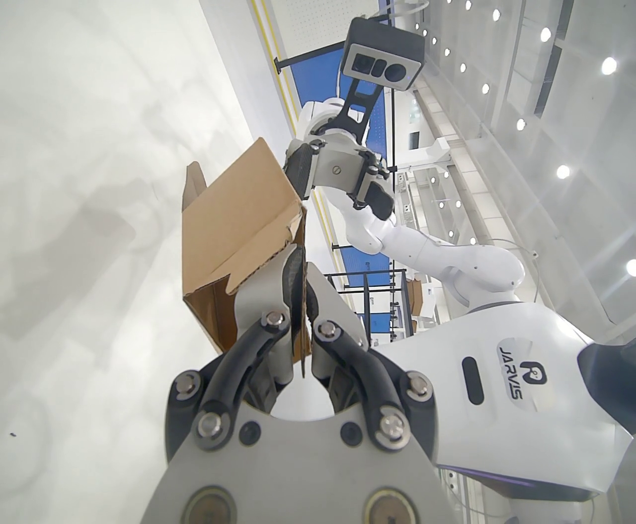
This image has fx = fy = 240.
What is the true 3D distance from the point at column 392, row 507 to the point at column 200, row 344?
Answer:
36.8 centimeters.
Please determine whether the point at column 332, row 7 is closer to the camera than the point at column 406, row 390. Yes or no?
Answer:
No.
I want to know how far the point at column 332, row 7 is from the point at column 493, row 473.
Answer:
318.0 centimeters.
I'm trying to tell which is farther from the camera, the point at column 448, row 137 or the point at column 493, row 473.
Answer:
The point at column 448, row 137.
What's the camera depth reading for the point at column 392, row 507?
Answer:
4.5 centimeters.
